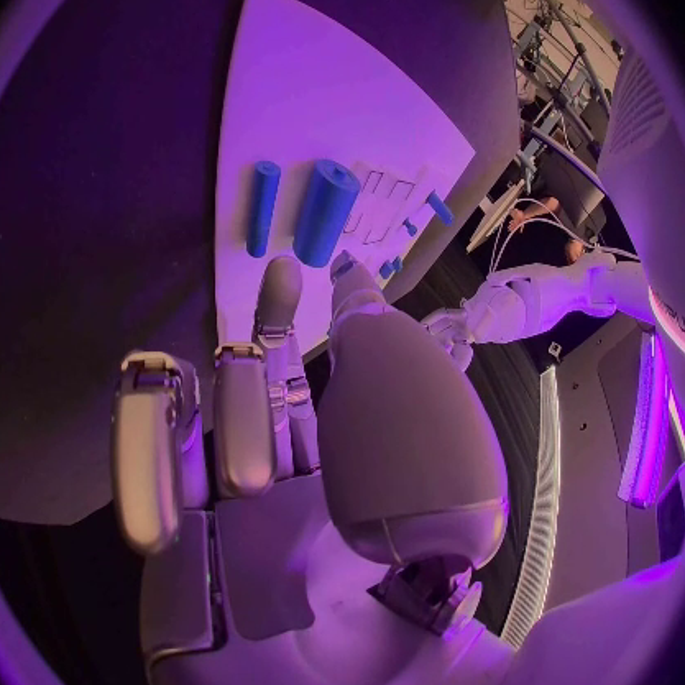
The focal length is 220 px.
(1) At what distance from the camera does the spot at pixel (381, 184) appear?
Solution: roughly 165 millimeters
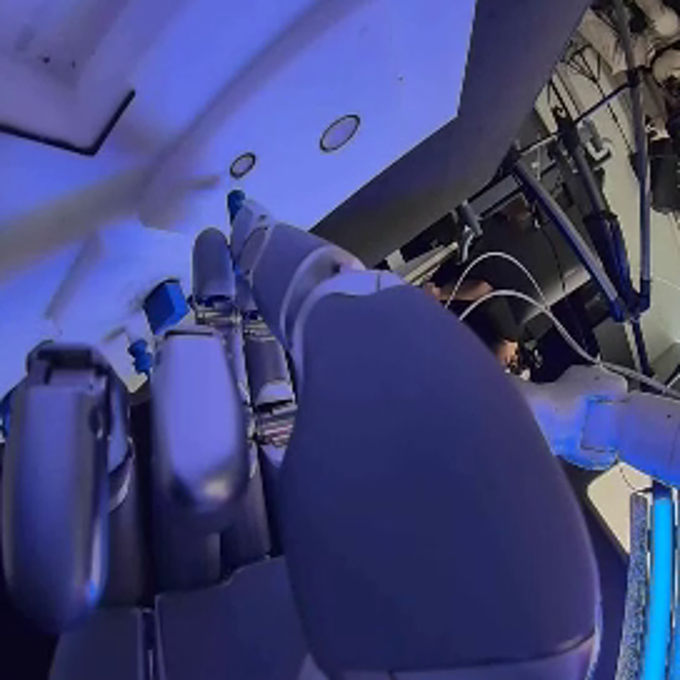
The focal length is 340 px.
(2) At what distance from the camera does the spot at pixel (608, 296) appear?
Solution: roughly 553 millimeters
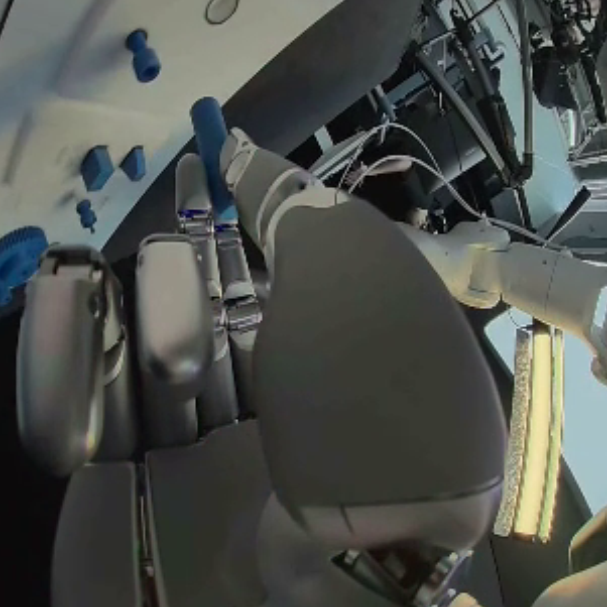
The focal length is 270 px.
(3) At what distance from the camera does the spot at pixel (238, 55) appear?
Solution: roughly 162 millimeters
